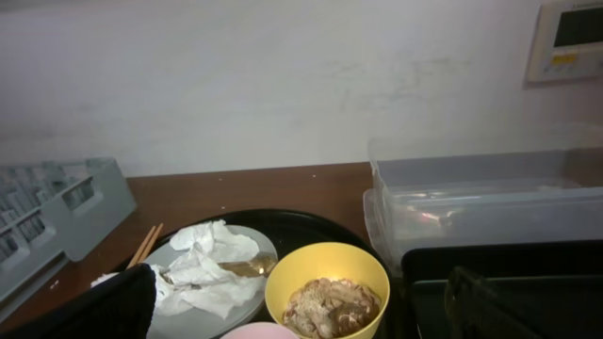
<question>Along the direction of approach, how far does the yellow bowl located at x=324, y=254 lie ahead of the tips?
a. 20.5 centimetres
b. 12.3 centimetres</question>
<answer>a</answer>
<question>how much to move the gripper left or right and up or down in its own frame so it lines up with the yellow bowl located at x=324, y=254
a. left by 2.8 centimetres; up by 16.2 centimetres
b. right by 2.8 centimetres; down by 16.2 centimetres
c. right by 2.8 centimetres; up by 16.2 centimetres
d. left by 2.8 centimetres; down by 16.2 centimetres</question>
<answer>b</answer>
